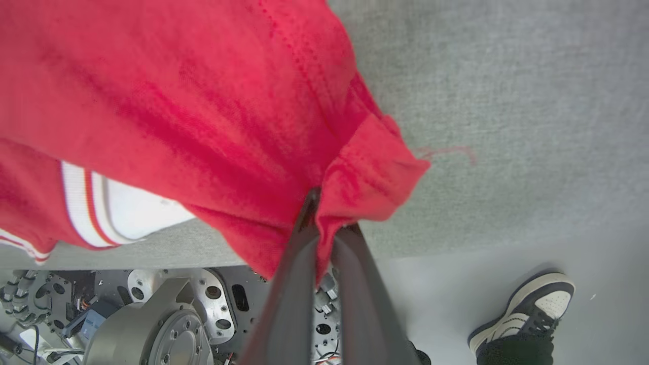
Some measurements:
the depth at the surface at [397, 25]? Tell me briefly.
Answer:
The camera is 88 mm from the surface at [397, 25].
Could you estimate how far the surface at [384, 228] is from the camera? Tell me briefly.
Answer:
About 131 mm from the camera.
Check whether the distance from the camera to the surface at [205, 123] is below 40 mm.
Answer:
no
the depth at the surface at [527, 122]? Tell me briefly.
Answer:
Estimated at 102 mm.
